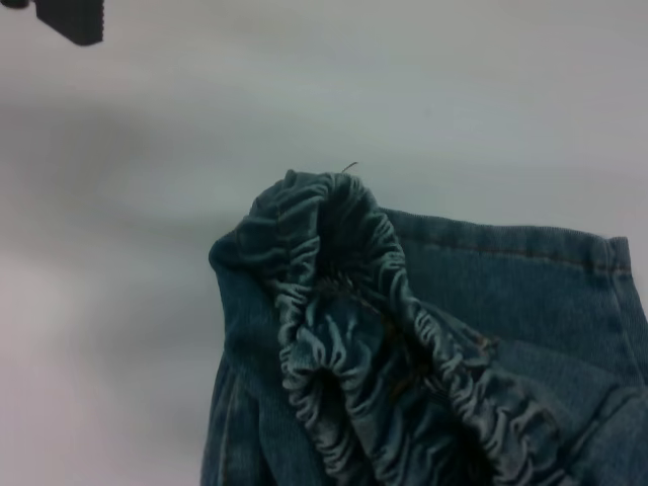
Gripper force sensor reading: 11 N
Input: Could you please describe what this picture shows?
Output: A crumpled blue denim garment with gathered elastic edging lies on a pale, smooth surface, with a dark piece of what may be the gripper at the top left corner.
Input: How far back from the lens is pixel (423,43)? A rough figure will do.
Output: 391 millimeters.
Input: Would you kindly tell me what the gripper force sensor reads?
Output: The gripper force sensor reads 11 N.
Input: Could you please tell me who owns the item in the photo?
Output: Sorry, the photo can't tell me that.
